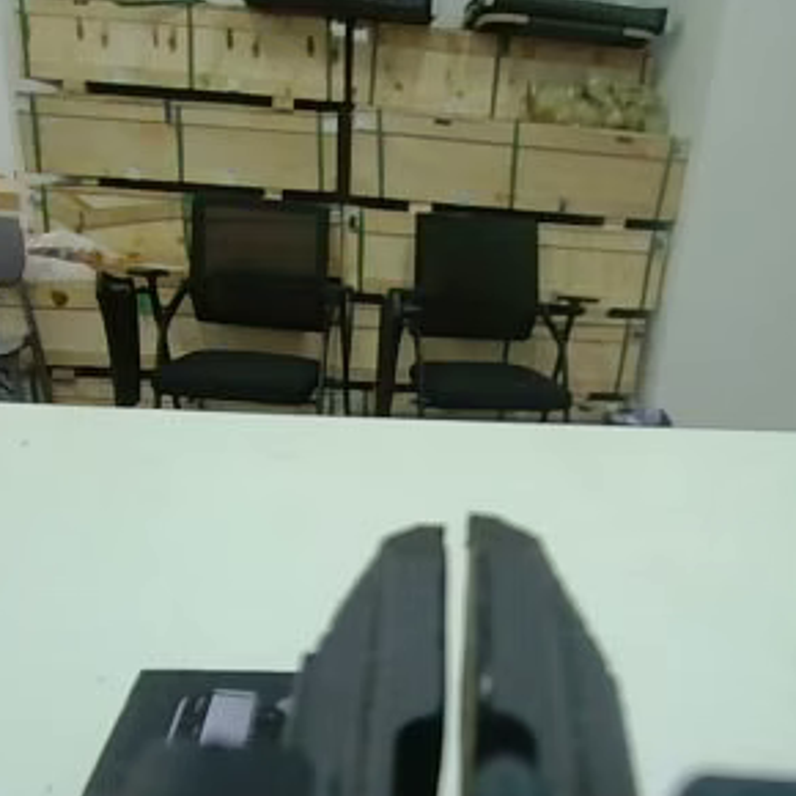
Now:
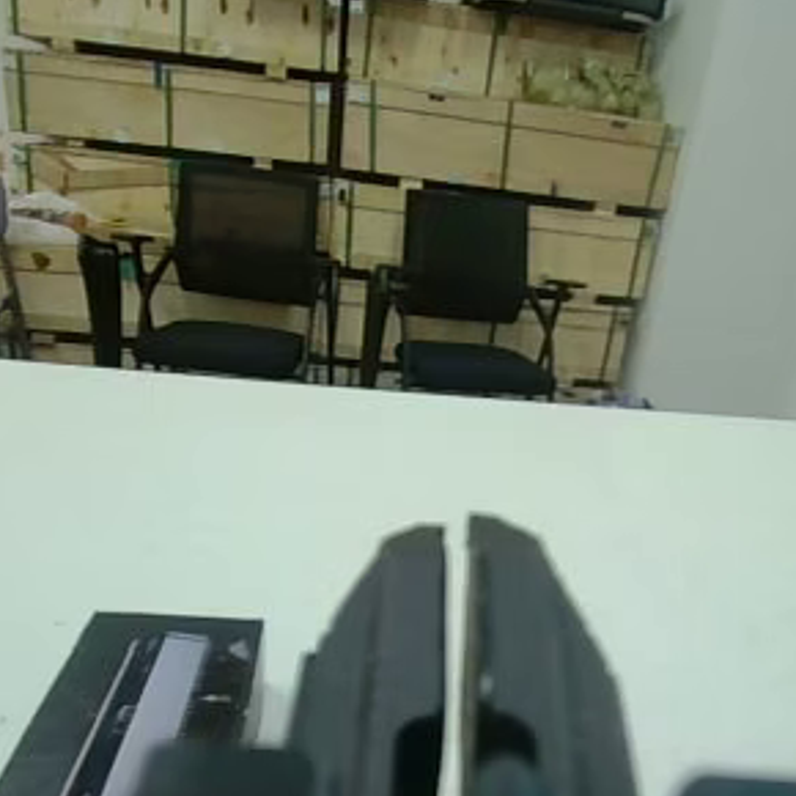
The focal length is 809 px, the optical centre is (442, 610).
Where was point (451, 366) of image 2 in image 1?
[466, 385]
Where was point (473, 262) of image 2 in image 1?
[484, 281]
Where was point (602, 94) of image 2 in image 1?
[607, 110]
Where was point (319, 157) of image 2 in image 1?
[329, 185]
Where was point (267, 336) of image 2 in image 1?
[283, 362]
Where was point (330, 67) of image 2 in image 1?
[336, 96]
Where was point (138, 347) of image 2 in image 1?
[156, 378]
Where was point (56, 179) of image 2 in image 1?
[71, 218]
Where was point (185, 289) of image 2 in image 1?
[200, 320]
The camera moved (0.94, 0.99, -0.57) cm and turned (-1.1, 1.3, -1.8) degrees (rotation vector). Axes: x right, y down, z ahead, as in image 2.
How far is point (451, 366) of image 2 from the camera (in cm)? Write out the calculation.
Same point in image 1: (466, 385)
Lens distortion: small
Corrected for the turn = (466, 385) rotated by (1.1, -1.3, 1.8) degrees = (455, 369)
Shift in x = 455 - 451 = 4 px, too small to triangulate
Depth by eye: about 244.7 cm
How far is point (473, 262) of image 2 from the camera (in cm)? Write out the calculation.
Same point in image 1: (484, 281)
Lens distortion: small
Corrected for the turn = (484, 281) rotated by (1.1, -1.3, 1.8) degrees = (477, 264)
Shift in x = 477 - 473 = 4 px, too small to triangulate
Depth by eye: about 254.5 cm
